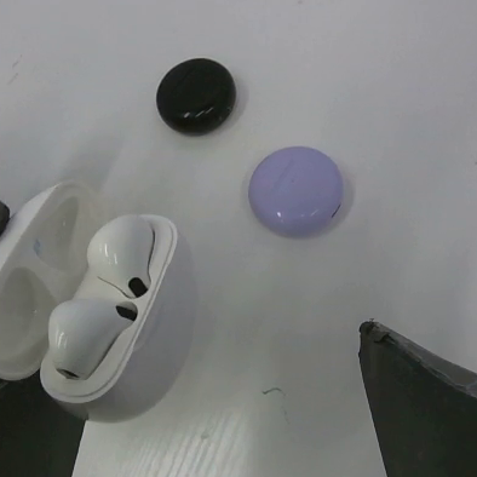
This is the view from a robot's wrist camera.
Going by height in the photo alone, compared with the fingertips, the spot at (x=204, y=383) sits lower.
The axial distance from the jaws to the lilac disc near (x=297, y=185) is 4 inches.
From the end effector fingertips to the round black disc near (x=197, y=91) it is 7 inches.
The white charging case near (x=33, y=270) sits 3 inches from the gripper's fingertips.
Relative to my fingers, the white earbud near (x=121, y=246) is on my left.
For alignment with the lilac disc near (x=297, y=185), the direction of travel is right.
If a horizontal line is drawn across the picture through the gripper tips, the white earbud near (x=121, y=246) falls above it.
